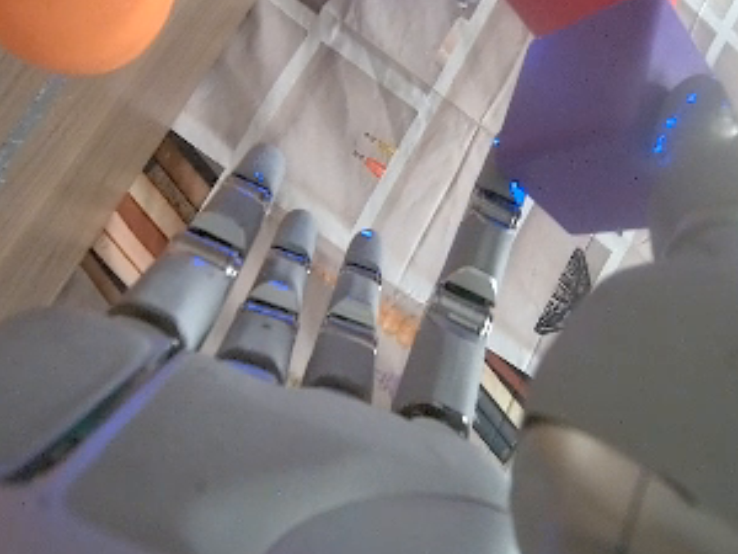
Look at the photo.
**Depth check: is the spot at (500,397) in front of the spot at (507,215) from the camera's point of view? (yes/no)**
no

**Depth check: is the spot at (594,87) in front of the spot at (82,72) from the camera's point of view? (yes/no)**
yes

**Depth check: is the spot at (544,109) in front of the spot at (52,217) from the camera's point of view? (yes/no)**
yes

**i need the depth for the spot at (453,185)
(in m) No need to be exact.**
0.64

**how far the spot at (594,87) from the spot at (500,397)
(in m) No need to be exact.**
0.58

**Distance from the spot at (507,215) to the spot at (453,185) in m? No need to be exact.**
0.51

